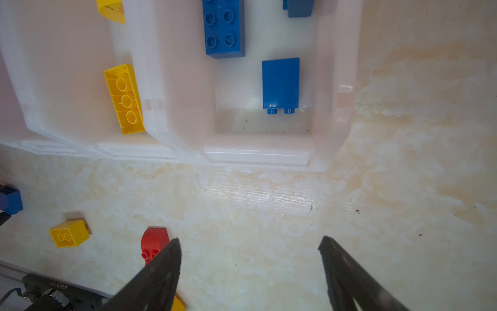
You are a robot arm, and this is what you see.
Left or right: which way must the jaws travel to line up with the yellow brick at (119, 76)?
left
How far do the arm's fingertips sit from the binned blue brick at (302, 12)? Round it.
17 cm
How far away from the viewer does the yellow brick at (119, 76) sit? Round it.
18 cm
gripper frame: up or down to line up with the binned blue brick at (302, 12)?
up
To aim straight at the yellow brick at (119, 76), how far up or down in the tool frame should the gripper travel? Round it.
up by 7 cm
